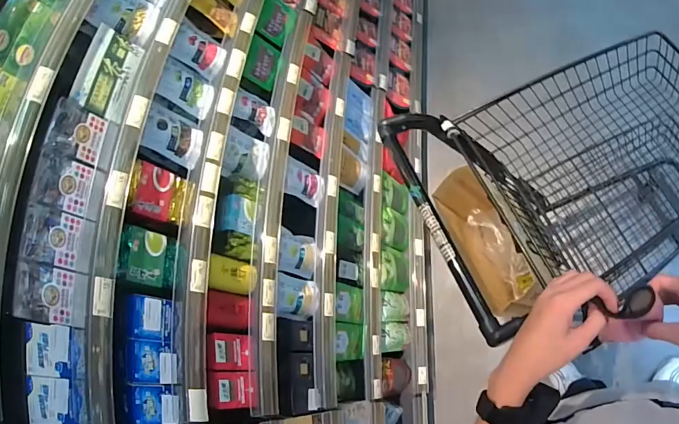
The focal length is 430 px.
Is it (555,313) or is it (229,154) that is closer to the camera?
(555,313)

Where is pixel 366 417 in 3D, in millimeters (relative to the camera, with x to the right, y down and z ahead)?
(55, 647, 1249)

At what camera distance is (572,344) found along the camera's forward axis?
361mm

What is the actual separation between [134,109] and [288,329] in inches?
25.29

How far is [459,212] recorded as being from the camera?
0.935 m

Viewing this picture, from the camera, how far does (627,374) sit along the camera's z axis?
1133 millimetres

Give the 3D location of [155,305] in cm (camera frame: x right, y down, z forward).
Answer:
(-36.7, 16.7, 76.0)

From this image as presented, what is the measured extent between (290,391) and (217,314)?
30.1 centimetres

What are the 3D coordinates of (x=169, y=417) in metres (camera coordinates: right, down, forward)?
(-0.363, 0.382, 0.727)

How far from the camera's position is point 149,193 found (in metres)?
0.797

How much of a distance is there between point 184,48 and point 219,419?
816 millimetres

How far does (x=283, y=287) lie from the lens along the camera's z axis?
3.520 ft

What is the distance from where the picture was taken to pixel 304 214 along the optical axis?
1229 millimetres

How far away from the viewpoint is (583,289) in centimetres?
36.2

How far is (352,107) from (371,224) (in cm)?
43.3

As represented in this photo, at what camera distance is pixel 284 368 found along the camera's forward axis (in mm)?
1022

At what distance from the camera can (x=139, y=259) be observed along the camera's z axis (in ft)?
2.466

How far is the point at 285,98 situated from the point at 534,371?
0.993 meters

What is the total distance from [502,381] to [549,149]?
0.709 metres
